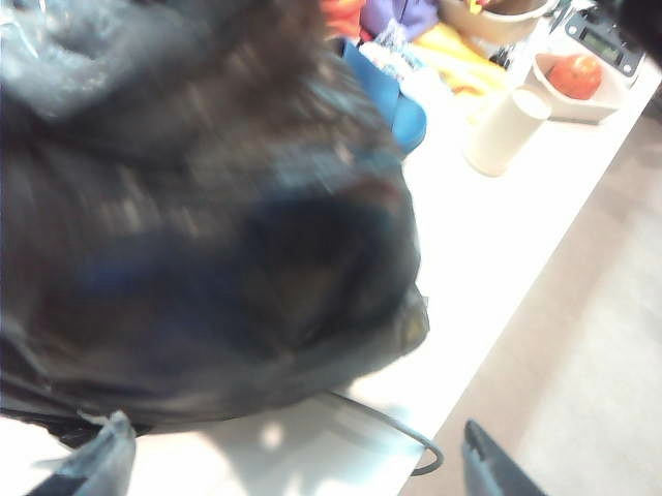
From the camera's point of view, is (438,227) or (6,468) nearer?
(6,468)

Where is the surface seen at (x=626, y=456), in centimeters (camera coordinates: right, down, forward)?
(87.2, 63.1, 143.3)

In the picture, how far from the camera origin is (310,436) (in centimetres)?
38.8

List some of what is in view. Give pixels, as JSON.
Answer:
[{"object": "black garbage bag", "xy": [208, 238]}]

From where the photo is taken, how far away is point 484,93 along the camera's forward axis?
668 millimetres

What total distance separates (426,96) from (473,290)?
269 millimetres

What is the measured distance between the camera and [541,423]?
139.2 cm

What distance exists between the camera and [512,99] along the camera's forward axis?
0.56m

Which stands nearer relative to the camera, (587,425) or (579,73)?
(579,73)

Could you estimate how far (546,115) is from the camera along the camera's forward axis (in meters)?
0.56

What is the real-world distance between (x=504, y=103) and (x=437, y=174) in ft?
0.38

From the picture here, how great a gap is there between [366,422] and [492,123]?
395mm

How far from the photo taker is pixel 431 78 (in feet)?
2.10

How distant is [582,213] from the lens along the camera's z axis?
1963 mm

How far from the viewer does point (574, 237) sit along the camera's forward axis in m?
1.87

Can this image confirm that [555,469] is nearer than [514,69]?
No

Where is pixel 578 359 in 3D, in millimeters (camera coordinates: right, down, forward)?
(789, 363, 1561)

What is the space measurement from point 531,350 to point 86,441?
144.1 cm
